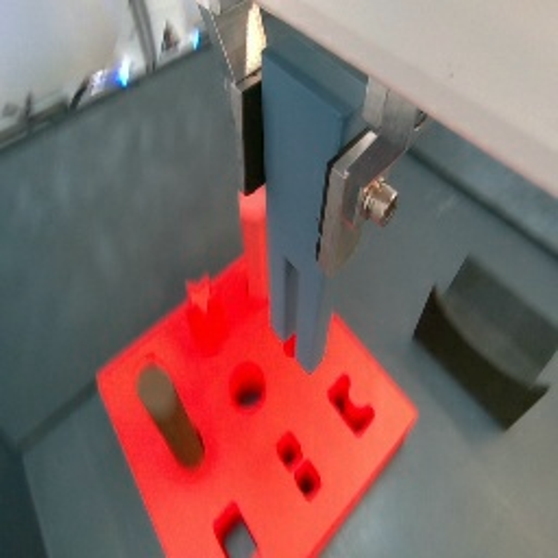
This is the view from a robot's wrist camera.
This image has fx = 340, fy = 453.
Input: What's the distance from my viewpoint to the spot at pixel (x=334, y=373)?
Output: The depth is 34.5 centimeters.
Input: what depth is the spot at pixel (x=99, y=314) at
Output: The camera is 39.7 centimeters from the spot at pixel (x=99, y=314).
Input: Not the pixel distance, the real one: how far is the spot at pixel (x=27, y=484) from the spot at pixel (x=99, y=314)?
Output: Just about 14.6 centimeters.
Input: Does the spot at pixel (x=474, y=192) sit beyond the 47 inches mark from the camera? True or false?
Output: False
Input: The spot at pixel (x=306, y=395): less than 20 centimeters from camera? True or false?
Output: False
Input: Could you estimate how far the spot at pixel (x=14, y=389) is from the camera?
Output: 36.1 centimeters or so.
